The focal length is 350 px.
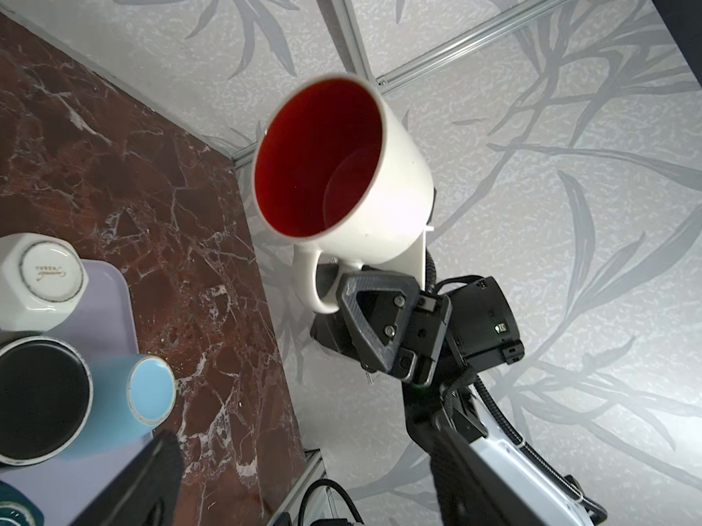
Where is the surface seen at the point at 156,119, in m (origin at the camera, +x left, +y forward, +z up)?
(0.364, 0.593, 0.251)

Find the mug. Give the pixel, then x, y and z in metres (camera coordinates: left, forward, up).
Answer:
(395, 193), at (-0.021, 0.176, 0.033)

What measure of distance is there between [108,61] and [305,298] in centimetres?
59.8

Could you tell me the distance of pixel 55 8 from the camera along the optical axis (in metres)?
0.414

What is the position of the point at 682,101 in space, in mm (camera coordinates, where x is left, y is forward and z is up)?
(-613, 728, 285)

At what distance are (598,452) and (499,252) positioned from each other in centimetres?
38.7

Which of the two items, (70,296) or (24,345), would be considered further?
(70,296)

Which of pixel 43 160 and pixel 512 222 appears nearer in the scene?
pixel 43 160

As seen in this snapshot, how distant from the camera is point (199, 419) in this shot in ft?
1.608

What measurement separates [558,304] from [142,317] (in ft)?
2.496

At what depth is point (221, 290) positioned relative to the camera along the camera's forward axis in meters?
0.639

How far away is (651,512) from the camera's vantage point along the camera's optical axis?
27.89 inches

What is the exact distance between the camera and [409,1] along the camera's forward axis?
659 mm

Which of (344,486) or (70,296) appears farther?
(344,486)

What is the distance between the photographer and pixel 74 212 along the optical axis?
0.382 m

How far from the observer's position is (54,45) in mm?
432

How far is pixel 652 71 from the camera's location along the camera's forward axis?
742 millimetres

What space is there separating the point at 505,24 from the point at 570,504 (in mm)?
828
